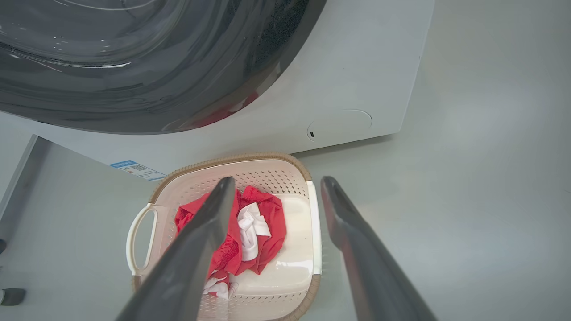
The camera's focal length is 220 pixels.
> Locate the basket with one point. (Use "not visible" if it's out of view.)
(x=232, y=159)
